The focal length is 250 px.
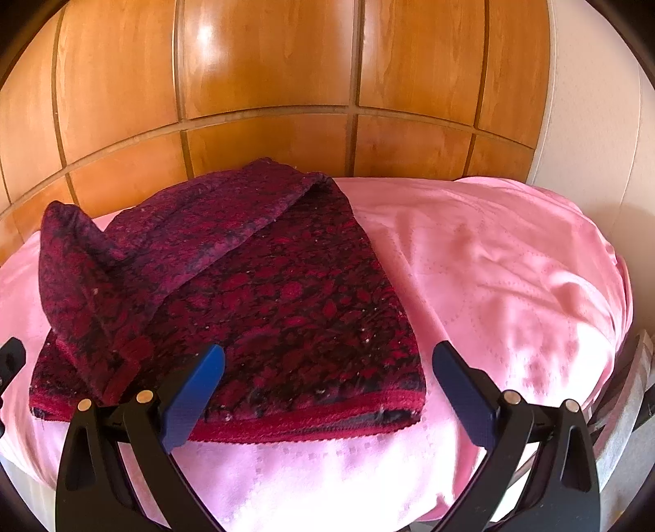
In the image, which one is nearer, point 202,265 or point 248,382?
point 248,382

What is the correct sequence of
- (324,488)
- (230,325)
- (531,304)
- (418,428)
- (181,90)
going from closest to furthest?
(324,488), (418,428), (230,325), (531,304), (181,90)

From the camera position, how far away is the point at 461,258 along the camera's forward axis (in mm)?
303

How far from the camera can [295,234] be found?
28.8 centimetres

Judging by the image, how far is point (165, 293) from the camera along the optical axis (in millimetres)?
188

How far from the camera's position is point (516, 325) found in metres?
0.218

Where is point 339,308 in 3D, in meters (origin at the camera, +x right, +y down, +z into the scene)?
(0.009, 0.028, 0.199)

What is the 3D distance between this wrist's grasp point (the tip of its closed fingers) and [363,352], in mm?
35

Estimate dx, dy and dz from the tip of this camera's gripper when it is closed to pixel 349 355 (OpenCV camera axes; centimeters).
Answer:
(1.2, 1.5, 2.5)

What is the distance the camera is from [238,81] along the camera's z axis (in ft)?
1.356

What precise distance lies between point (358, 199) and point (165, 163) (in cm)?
47.3

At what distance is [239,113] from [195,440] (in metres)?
0.596

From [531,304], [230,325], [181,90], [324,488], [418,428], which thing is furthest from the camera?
[181,90]

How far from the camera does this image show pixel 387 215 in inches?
14.47

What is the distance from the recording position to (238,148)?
1.706 ft

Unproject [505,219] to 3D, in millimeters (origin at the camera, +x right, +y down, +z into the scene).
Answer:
(364, -110, 418)

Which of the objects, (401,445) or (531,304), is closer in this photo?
(401,445)

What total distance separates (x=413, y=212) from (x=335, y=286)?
233mm

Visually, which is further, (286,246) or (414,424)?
(286,246)

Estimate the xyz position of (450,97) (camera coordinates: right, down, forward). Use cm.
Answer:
(35.3, -50.9, 53.4)

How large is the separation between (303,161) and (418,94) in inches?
14.45

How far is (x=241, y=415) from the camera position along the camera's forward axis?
130 millimetres

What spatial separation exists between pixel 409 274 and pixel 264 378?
189 millimetres

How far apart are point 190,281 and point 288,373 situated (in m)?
0.135

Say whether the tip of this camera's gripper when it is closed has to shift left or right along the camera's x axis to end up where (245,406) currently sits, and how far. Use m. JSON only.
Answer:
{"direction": "left", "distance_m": 0.052}

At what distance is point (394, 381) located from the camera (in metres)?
0.133

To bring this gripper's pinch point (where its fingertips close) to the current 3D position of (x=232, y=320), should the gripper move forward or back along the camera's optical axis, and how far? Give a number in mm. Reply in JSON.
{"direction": "forward", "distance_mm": 65}
